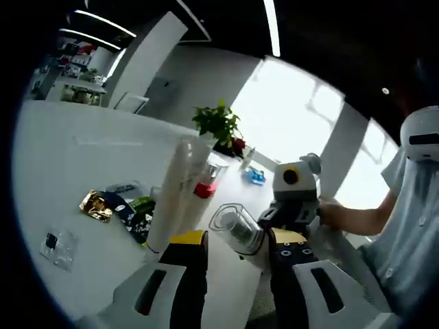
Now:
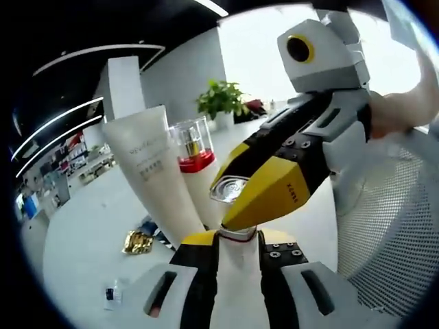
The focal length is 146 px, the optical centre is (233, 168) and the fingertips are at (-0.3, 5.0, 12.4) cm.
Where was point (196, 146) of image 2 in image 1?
[211, 180]
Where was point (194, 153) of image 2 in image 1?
[207, 184]
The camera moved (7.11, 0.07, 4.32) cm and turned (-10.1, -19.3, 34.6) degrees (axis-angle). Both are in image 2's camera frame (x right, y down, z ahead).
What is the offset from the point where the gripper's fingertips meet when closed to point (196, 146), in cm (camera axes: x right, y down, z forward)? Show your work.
Same point in image 1: (211, 180)
Lens distortion: small
With the camera's turn undone = (211, 180) rotated by (10.1, 19.3, -34.6) degrees = (261, 151)
Parallax in x = 261 - 196 = 65 px
Pixels from centre = 261 - 233 = 28 px
Depth = (focal length * move right - pixels from centre * move ahead) / parallax = (146 * 7.11 - 28 * 4.32) / 65 = (1038.06 - 120.96) / 65 = 917.1 / 65 = 14.1 cm
Right of the camera = (x - centre x) * depth / focal length = (196 - 233) * 14.1 / 146 = -3.6 cm
Down from the camera = (y - centre y) * depth / focal length = (146 - 168) * 14.1 / 146 = -2.1 cm
Offset = (right, down, depth) - fingertips = (-3.6, -2.1, 14.1) - (-0.3, 5.0, 12.4) = (-3.3, -7.1, 1.7) cm
If I closed now, would that point be between the fingertips? no
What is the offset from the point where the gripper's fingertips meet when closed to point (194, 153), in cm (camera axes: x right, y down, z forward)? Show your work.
Same point in image 1: (207, 184)
Lens distortion: small
With the camera's turn undone = (207, 184) rotated by (10.1, 19.3, -34.6) degrees = (260, 157)
Parallax in x = 260 - 194 = 66 px
Pixels from centre = 260 - 233 = 27 px
Depth = (focal length * move right - pixels from centre * move ahead) / parallax = (146 * 7.11 - 27 * 4.32) / 66 = (1038.06 - 116.64) / 66 = 921.42 / 66 = 14.0 cm
Right of the camera ~ -3.9 cm
Down from the camera ~ -1.5 cm
Offset = (right, down, depth) - fingertips = (-3.9, -1.5, 14.0) - (-0.3, 5.0, 12.4) = (-3.6, -6.5, 1.6) cm
If I closed now, would that point be between the fingertips? no
